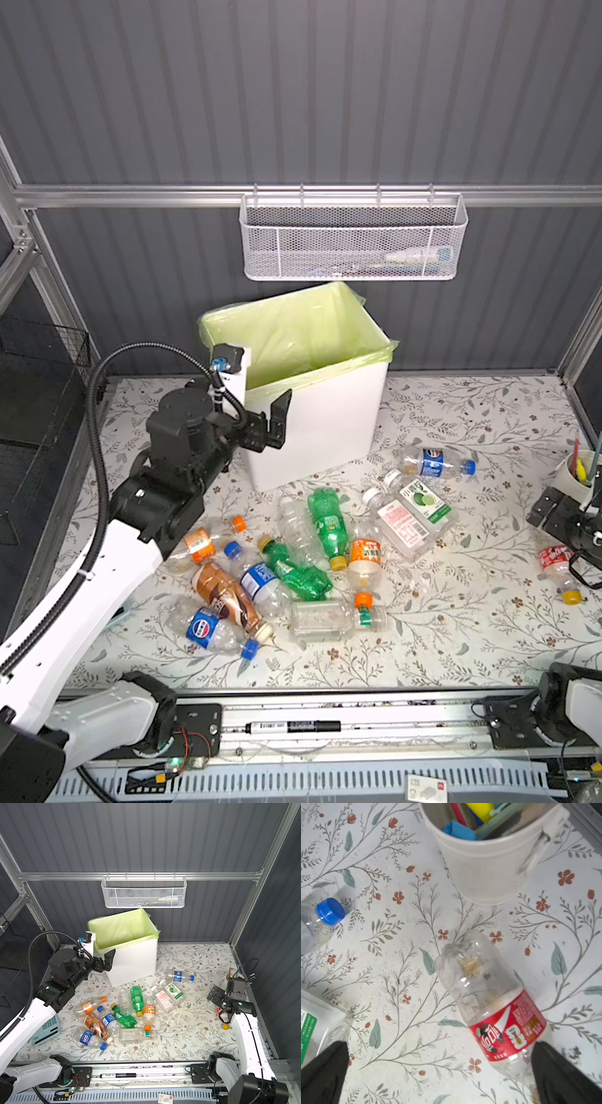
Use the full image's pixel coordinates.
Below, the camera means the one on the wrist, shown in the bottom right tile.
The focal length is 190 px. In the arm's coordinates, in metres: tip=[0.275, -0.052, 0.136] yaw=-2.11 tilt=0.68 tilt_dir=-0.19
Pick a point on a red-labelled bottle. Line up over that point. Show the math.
Red-labelled bottle: at (501, 1012)
Spot straight below the gripper: (468, 1010)
Offset right in the image ≈ 0.034 m
Offset up in the image ≈ 0.009 m
Image right, in the arm's axes = (cos(yaw), sin(yaw)) = (cos(-2.11), sin(-2.11)) = (-0.513, -0.858)
Image up, in the arm's axes = (-sin(yaw), cos(yaw)) = (0.858, -0.513)
Move = offset right × image right + offset up × image up = 0.034 × (-0.513, -0.858) + 0.009 × (0.858, -0.513) = (-0.010, -0.034) m
New position = tip + move = (0.275, -0.052) + (-0.010, -0.034) = (0.265, -0.086) m
Distance to move = √((-0.010)² + (-0.034)²) = 0.035 m
Lined up already (within 0.02 m)? 0.035 ≥ 0.02, so no
